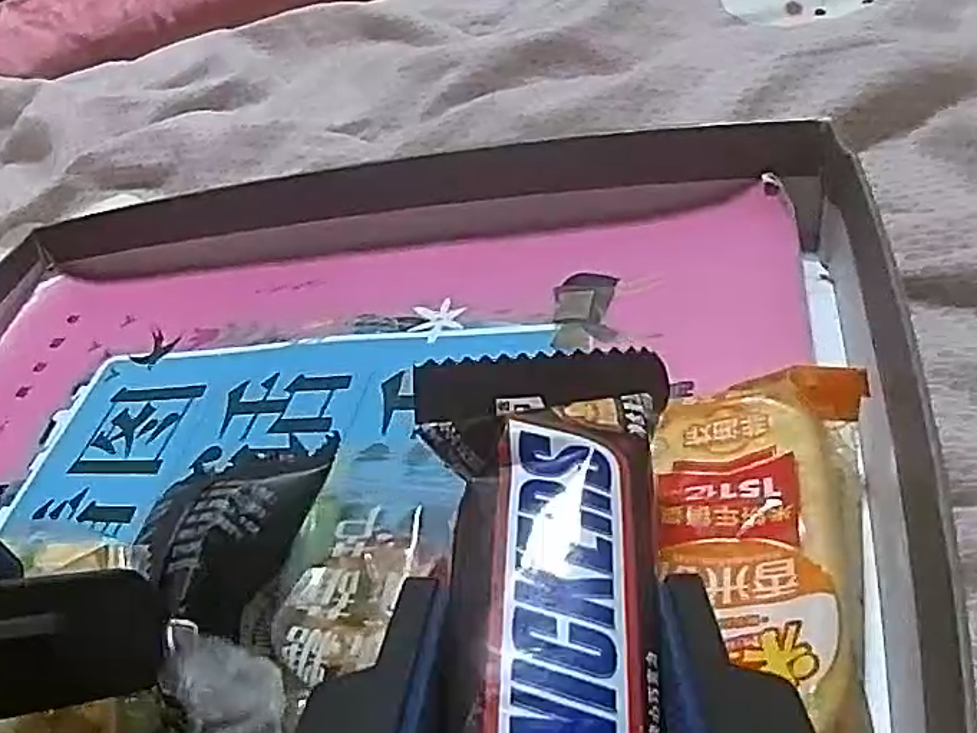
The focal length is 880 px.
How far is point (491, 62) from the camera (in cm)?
34.7
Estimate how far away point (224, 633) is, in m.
0.13
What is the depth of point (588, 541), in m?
0.11
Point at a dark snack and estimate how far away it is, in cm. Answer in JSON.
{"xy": [554, 676], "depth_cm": 10.0}
